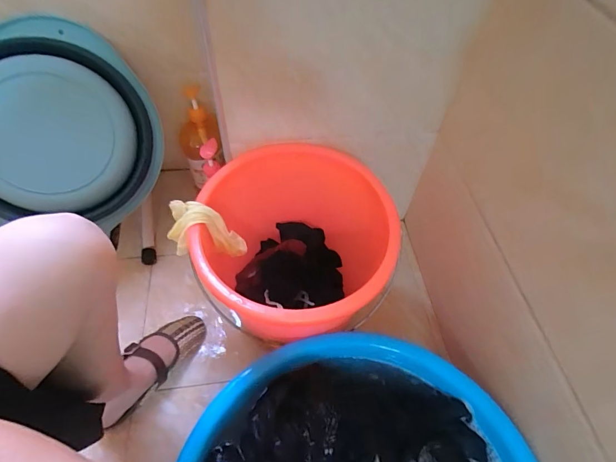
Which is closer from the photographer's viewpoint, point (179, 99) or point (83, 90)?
point (83, 90)

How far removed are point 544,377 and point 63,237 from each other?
0.59 metres

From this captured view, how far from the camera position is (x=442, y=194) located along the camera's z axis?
76.6cm

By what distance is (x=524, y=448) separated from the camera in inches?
20.53

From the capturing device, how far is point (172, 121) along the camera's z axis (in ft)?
2.90

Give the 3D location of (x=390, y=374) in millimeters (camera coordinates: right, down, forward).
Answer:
(131, 228, 583)

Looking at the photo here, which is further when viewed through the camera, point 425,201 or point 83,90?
point 425,201

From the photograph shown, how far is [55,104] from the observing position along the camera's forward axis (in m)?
0.65

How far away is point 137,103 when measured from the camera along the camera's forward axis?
0.70m

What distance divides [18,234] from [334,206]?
1.610 feet

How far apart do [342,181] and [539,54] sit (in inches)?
13.33

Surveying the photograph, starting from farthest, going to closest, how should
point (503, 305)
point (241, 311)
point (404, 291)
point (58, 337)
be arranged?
point (404, 291)
point (503, 305)
point (241, 311)
point (58, 337)

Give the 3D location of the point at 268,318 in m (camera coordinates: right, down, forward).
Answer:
(-0.051, 0.112, 0.471)

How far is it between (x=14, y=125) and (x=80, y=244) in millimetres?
461

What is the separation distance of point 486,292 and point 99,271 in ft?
1.98

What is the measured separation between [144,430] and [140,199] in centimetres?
42.9

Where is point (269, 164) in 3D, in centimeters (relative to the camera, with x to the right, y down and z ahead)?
(-6.7, -11.8, 65.0)

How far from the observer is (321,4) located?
599 mm

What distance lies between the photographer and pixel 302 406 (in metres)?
0.54

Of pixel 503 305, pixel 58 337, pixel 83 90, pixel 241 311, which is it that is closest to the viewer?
pixel 58 337

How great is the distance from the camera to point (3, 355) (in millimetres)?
317

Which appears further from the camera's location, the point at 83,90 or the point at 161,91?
the point at 161,91

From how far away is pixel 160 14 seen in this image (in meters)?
0.66
